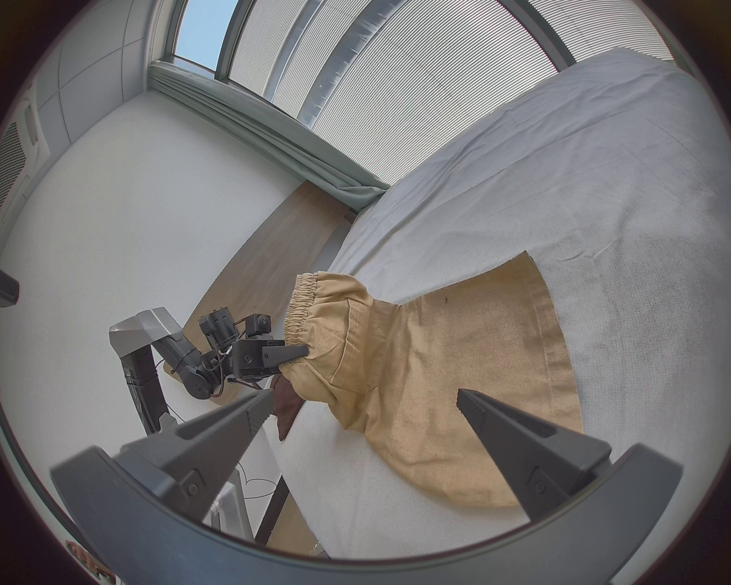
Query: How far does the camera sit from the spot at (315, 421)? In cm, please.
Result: 38.4cm
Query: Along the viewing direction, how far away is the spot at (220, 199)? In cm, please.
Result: 97.2cm
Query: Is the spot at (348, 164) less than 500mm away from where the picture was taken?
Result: no
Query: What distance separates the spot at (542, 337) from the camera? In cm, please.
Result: 15.0cm
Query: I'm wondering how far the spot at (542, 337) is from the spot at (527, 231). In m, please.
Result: 0.162m
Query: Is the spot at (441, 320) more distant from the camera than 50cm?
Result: no
